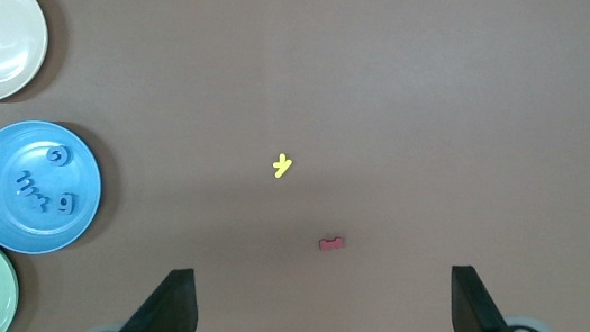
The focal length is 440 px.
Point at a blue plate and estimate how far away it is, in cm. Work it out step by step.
Pixel: (12, 222)
Edge pixels: (46, 122), (46, 252)
Size in pixels = 252 - 122 = 130 px
True size ≈ 19.5 cm
Depth = focal length * true size / size in pixels = 440 * 19.5 / 130 = 66.0 cm
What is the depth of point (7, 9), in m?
0.653
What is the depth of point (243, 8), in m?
0.662
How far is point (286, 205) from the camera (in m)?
0.664
